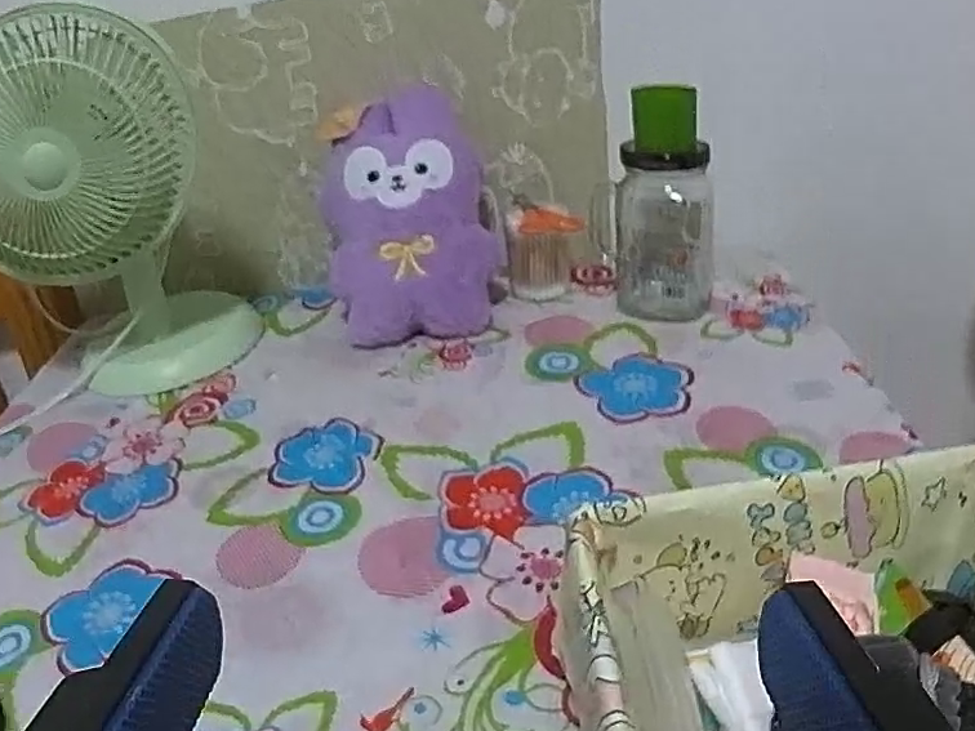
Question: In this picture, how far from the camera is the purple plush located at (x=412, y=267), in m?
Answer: about 0.615 metres

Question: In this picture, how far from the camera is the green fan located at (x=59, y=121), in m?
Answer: about 0.461 metres

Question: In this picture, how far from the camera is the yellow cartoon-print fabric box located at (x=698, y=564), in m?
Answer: about 0.301 metres

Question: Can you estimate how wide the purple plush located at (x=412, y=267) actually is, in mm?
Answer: about 125 millimetres

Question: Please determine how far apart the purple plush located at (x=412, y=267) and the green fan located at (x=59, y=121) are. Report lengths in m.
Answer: about 0.289 metres

